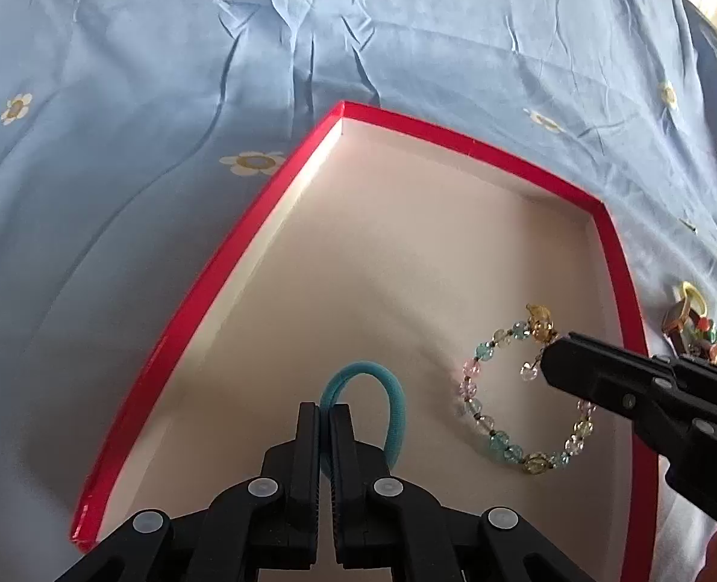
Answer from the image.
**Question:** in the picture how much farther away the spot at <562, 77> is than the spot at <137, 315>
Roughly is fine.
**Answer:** around 23 centimetres

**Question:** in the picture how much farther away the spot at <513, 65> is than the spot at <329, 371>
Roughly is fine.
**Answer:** around 22 centimetres

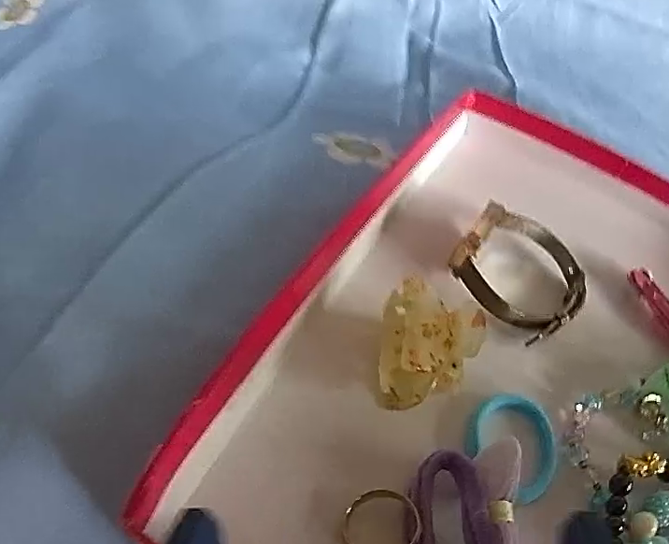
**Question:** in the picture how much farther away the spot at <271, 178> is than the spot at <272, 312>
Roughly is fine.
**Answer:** around 8 centimetres

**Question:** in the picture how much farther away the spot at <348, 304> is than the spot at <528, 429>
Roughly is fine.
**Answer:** around 3 centimetres

